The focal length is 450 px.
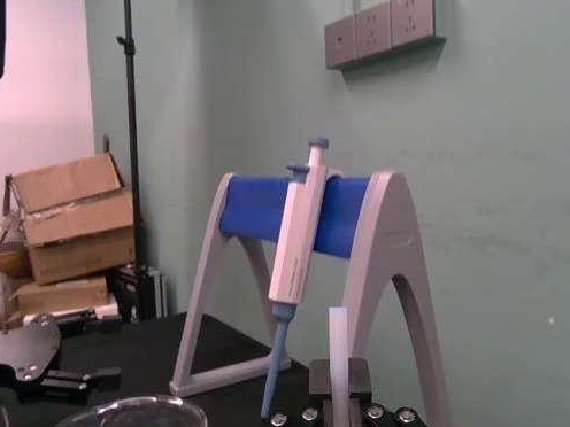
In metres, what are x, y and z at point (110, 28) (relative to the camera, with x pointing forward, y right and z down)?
(2.221, -0.840, -0.900)

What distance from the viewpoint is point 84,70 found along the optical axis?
257.0cm

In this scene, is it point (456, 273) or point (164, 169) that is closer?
point (456, 273)

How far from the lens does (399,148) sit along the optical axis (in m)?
0.822

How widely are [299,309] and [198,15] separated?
985mm

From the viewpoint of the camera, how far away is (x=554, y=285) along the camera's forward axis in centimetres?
61.1

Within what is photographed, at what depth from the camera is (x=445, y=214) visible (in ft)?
2.467

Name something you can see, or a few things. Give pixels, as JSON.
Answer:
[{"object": "rod", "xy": [339, 363]}]

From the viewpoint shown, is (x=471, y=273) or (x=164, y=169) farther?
(x=164, y=169)

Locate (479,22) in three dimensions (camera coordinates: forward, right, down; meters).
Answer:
(0.674, 0.300, -0.295)

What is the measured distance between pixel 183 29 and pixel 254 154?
62.7 cm

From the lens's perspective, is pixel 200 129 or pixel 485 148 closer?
pixel 485 148

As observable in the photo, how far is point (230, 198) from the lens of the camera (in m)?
0.566

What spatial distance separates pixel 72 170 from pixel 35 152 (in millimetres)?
842

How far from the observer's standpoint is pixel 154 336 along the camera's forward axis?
78.5cm

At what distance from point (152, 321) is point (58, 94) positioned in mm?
2102

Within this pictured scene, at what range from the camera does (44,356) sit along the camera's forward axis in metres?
0.398

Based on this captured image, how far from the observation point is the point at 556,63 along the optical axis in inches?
23.14
